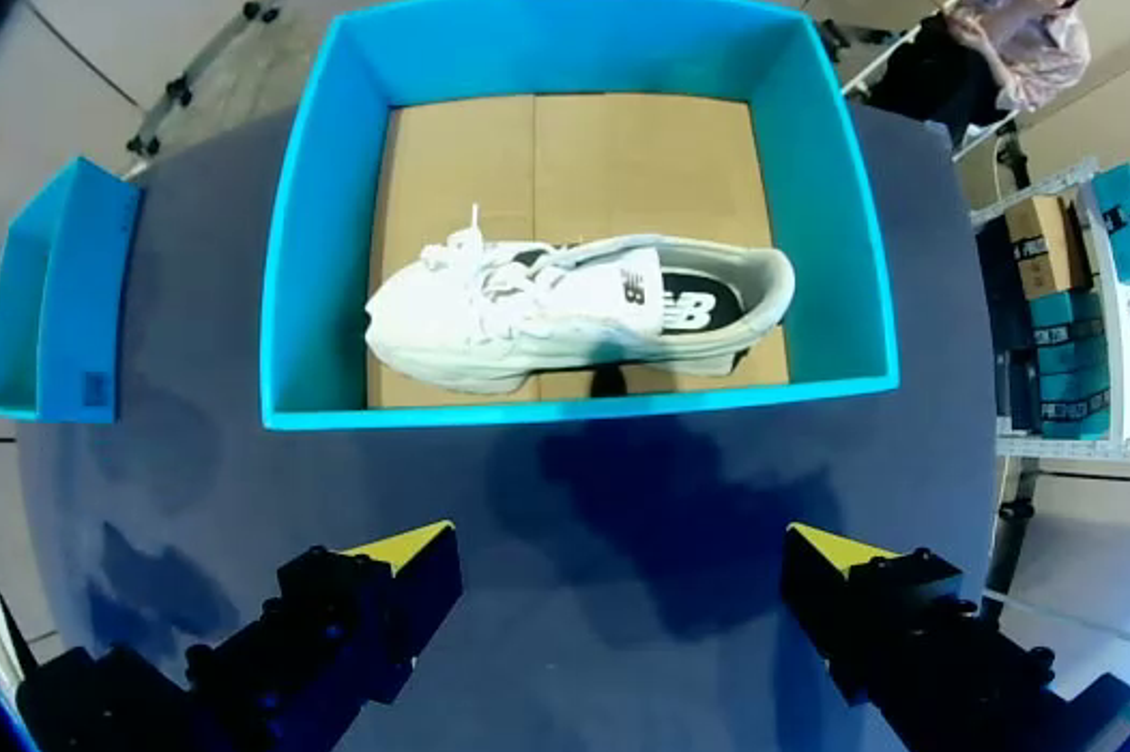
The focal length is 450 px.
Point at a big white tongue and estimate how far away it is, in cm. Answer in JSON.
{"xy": [619, 288], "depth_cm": 25.6}
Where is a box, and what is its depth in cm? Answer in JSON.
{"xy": [553, 37], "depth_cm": 29.0}
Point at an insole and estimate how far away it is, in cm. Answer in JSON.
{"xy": [701, 301], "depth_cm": 32.3}
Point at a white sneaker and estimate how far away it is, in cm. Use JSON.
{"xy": [475, 316], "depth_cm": 26.0}
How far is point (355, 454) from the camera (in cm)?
32.4
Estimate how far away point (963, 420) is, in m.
0.406
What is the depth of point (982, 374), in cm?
41.6
